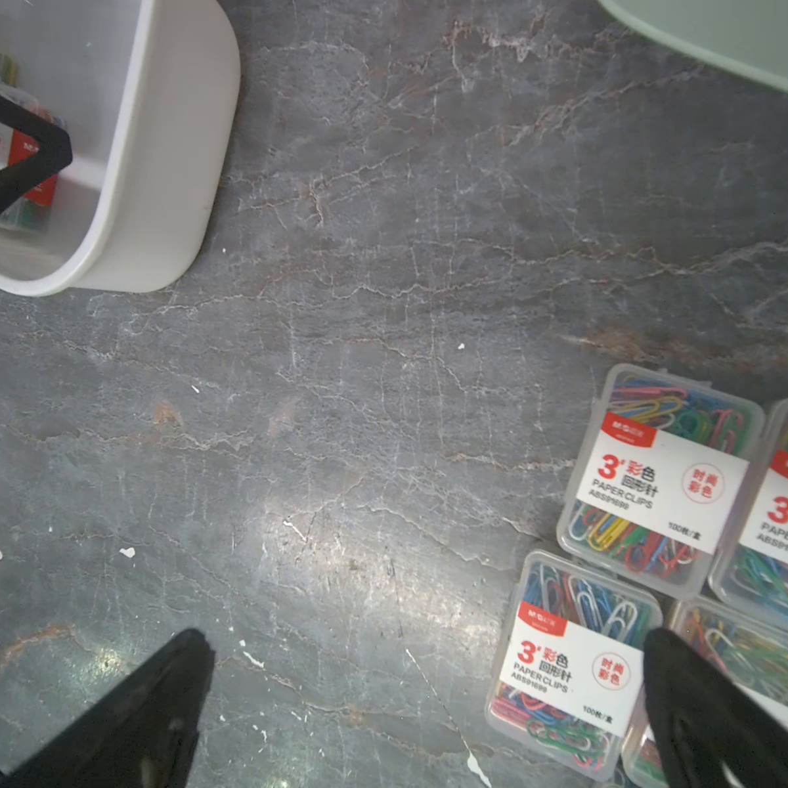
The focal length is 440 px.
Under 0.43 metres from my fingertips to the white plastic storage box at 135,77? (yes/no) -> Yes
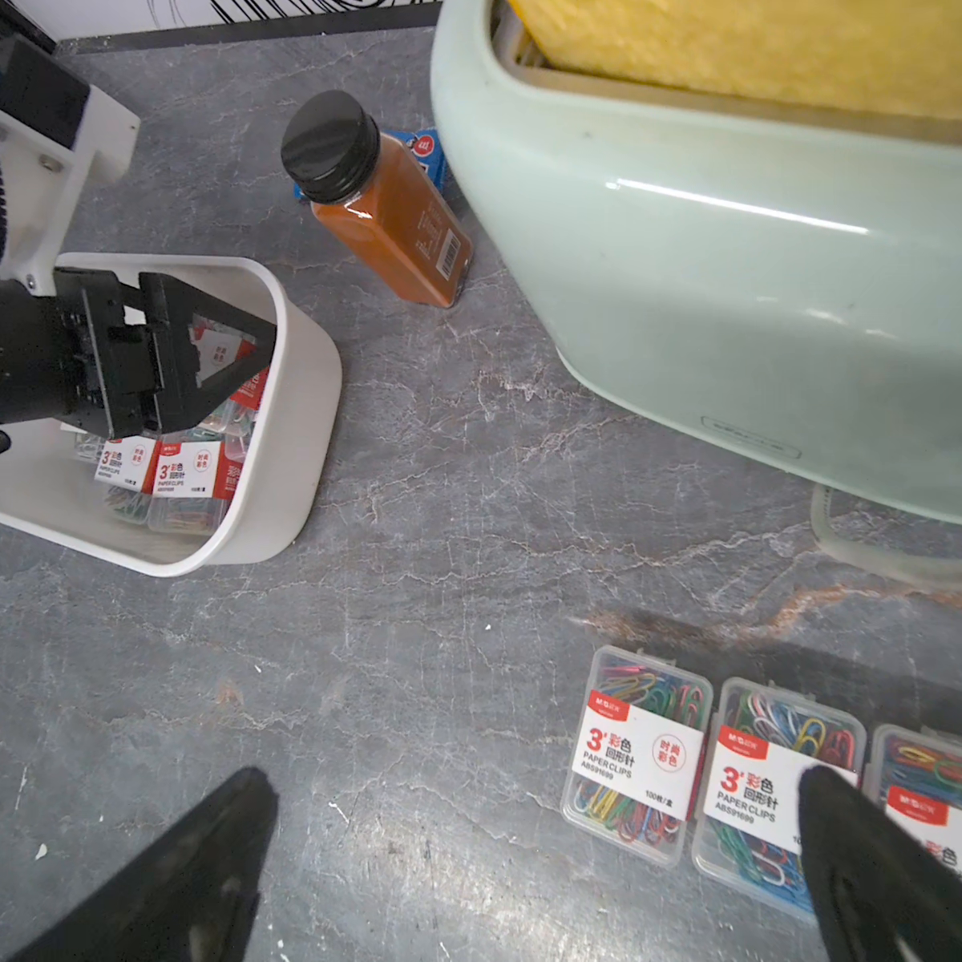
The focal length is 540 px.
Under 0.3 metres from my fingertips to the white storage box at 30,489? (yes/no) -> No
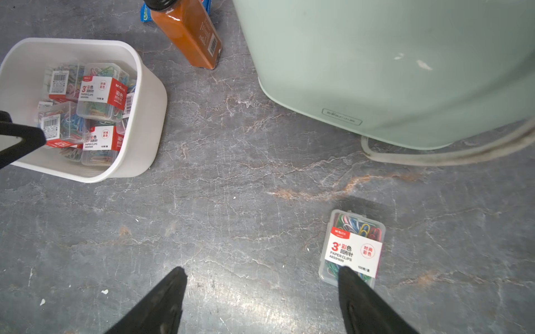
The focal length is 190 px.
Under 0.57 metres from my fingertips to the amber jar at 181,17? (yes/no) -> Yes
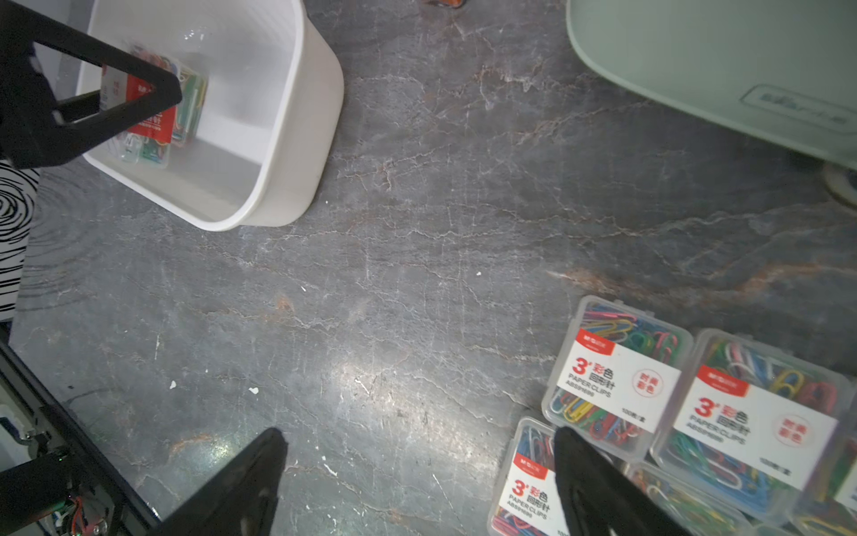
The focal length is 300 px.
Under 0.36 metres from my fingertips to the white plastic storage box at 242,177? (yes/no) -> Yes
